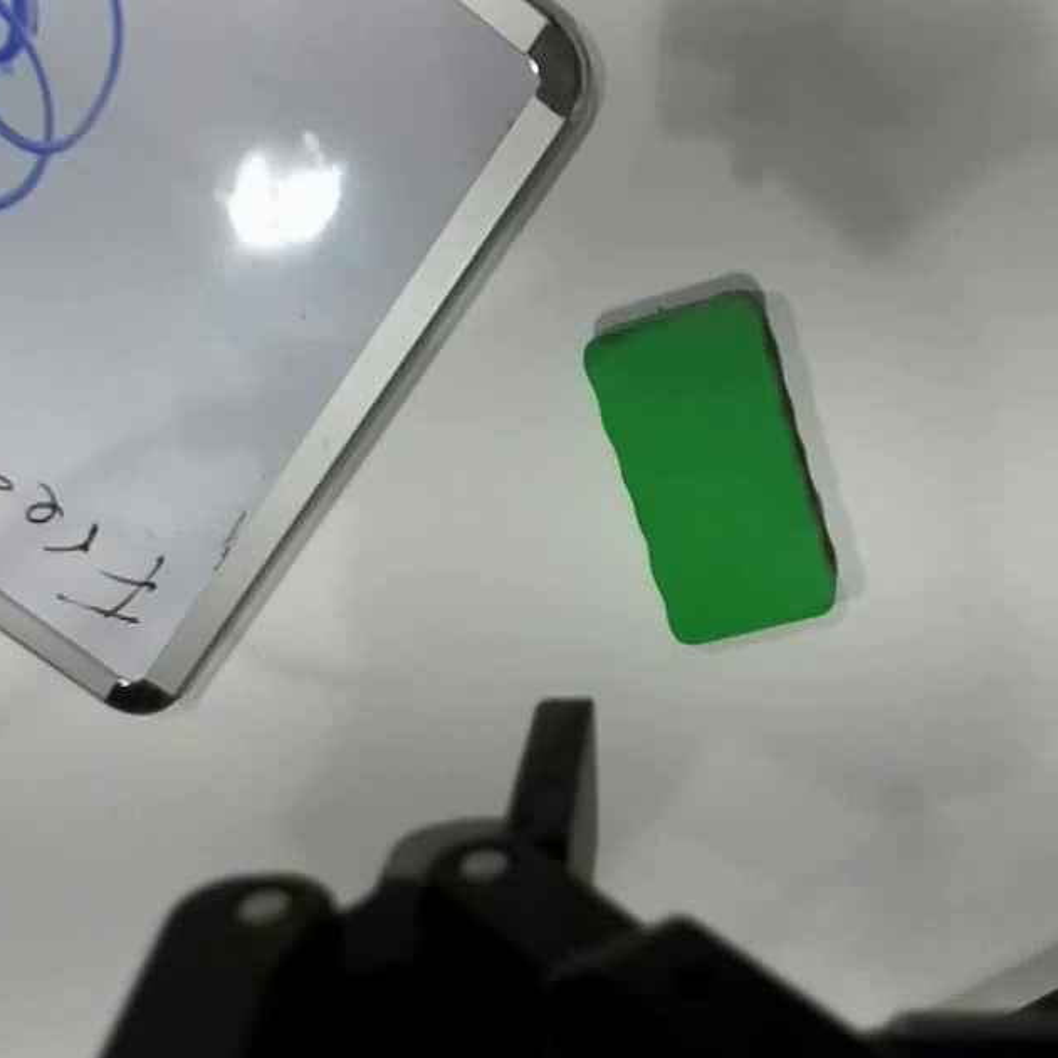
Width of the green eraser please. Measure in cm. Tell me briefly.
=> I'd estimate 5.4 centimetres.
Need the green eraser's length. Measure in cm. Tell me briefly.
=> That's around 10.2 centimetres.
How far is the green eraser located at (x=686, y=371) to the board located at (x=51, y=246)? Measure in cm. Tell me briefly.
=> Approximately 20.8 centimetres.
